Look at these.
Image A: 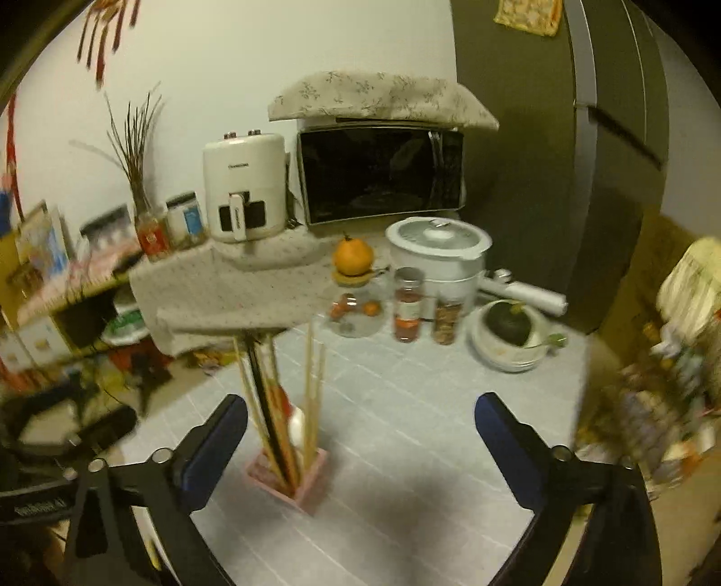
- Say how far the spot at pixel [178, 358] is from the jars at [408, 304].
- 36.4 inches.
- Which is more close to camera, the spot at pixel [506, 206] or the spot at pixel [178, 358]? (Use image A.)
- The spot at pixel [506, 206].
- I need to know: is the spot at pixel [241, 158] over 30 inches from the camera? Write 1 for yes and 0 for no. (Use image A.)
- 0
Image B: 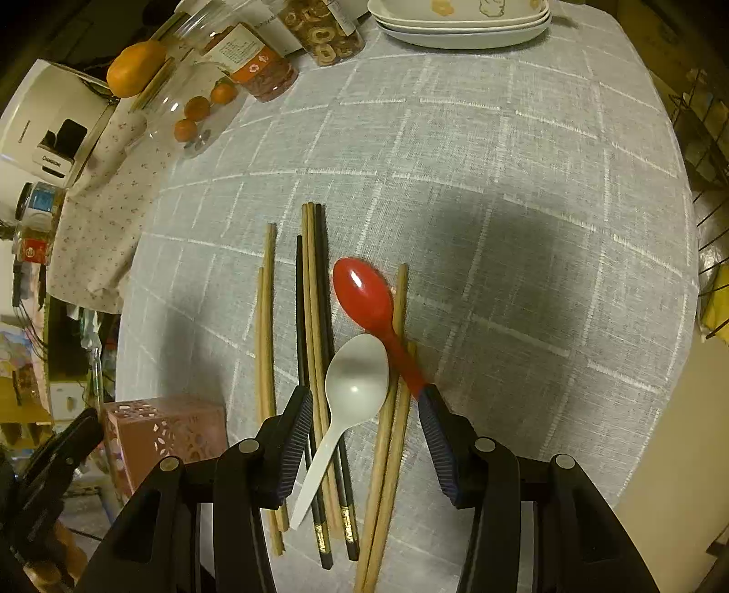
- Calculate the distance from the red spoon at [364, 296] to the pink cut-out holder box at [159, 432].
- 6.6 inches.
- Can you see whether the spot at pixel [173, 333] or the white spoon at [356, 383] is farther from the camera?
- The spot at pixel [173, 333].
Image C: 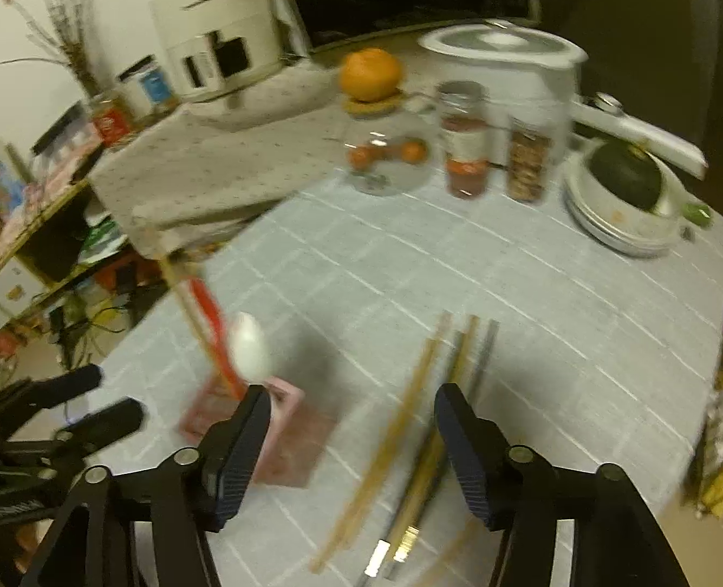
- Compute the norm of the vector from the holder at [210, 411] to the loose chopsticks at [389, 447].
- 5.9 inches.
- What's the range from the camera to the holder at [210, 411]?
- 9.1 inches.
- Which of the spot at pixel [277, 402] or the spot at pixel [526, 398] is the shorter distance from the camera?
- The spot at pixel [277, 402].
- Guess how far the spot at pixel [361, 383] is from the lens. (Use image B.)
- 5.5 inches.
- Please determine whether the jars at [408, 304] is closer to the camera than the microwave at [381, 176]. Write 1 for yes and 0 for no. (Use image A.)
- 1
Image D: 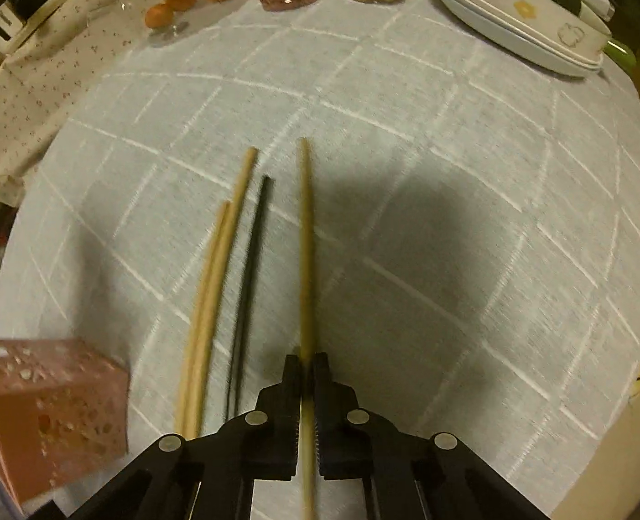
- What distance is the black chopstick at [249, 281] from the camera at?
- 5.3 inches.
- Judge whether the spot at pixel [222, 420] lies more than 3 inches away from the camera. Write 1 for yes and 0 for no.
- 1
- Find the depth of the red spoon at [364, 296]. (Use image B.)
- 6.0 inches.
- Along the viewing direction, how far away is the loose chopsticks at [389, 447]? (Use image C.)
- 10.4 inches.
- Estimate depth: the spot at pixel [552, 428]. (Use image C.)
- 9.4 inches.
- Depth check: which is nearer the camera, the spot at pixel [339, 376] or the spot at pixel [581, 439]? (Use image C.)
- The spot at pixel [581, 439].
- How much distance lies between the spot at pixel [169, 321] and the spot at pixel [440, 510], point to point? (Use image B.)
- 12.0 inches.
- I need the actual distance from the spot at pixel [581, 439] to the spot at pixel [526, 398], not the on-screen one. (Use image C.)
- 2.6 inches.
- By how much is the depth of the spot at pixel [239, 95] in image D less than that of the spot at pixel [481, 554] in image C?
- 1.2 inches.
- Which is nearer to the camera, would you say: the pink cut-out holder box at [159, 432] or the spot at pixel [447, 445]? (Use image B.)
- The spot at pixel [447, 445].
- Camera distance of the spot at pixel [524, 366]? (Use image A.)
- 18.2 inches.
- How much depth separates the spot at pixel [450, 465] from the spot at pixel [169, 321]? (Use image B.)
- 7.1 inches.
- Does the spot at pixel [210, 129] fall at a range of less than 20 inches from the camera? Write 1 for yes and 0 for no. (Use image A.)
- 0
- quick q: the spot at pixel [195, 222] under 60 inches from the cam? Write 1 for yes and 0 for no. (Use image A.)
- 1
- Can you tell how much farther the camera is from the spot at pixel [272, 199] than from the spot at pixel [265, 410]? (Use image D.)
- 2.3 inches.
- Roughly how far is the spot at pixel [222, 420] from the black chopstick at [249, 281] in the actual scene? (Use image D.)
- 2.9 inches.
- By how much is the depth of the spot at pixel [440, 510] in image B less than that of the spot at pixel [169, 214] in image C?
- 21.3 inches.
